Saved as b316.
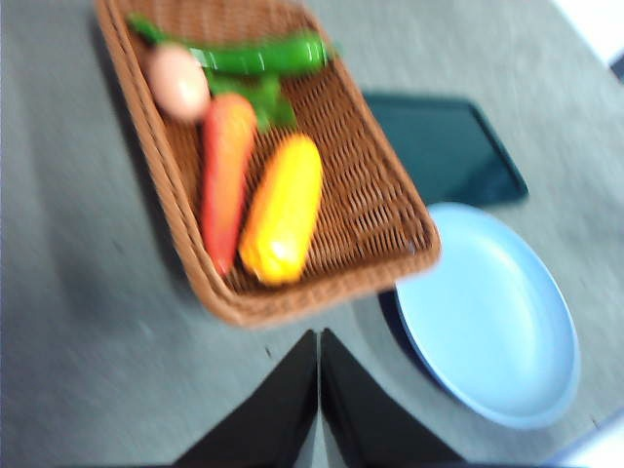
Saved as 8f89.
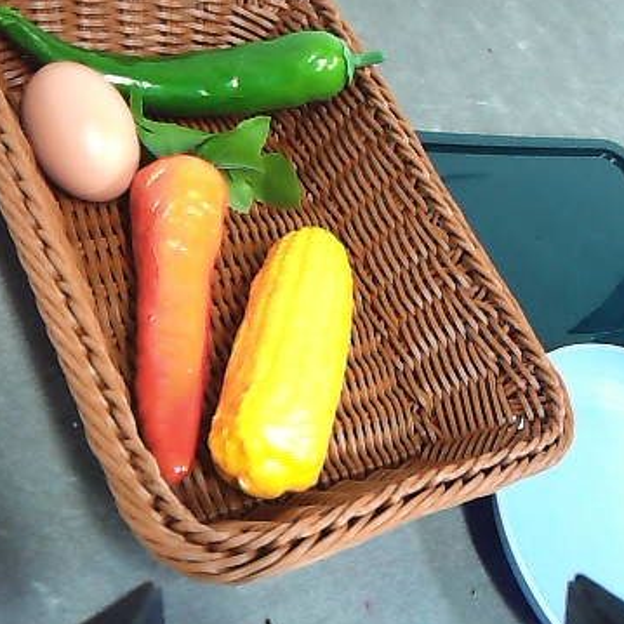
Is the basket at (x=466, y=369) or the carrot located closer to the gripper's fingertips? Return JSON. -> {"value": "carrot"}
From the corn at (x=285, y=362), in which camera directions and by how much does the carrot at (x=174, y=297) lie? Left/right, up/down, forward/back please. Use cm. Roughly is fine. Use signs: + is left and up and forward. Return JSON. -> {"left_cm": 4, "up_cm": 3, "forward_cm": 1}
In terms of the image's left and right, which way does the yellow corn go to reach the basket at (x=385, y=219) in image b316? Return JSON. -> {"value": "right"}
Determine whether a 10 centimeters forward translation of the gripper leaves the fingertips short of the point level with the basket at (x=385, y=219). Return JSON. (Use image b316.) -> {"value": true}
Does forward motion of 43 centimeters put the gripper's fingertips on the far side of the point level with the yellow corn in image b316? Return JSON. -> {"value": true}
